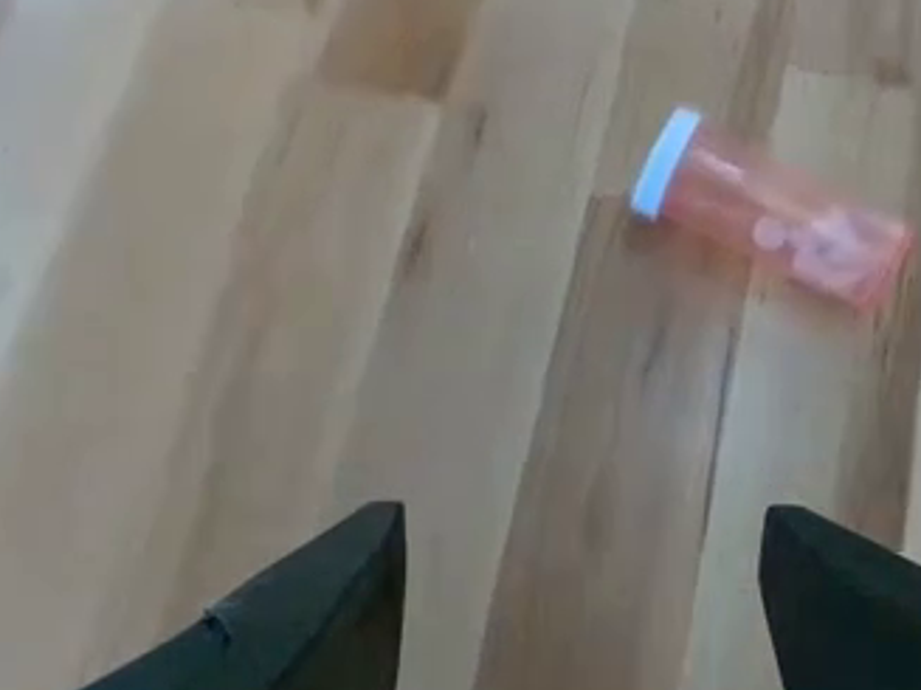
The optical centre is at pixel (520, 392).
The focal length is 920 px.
Operator: Tell me where the pink-orange bottle is, measured from the fingertips: x, y, z in m, camera axes x right, y up, z forward.
Robot: 0.037, 0.068, 0.110
